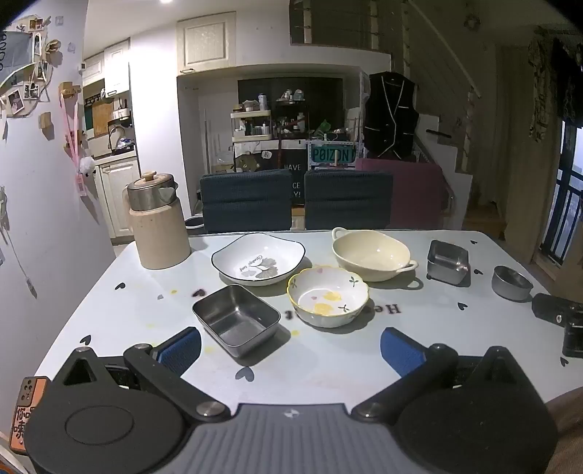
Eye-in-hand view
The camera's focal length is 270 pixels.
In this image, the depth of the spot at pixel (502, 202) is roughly 7.6ft.
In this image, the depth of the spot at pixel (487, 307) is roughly 1.6ft.
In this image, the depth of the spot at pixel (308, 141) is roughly 6.5ft.
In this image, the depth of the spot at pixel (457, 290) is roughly 1.8ft.
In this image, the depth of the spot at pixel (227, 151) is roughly 7.9ft.
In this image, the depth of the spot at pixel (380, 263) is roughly 2.1ft.
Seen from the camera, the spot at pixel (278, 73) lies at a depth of 6.4ft.
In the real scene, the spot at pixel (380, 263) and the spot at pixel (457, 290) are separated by 0.7ft, point to point.
